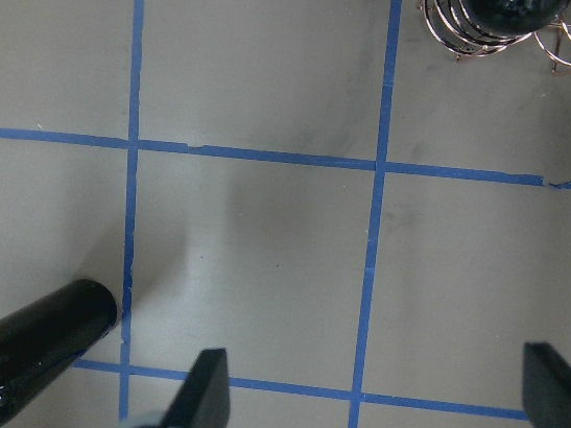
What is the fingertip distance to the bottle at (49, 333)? 354 millimeters
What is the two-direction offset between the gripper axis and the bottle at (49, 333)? 251 millimeters to the left, 93 millimeters down
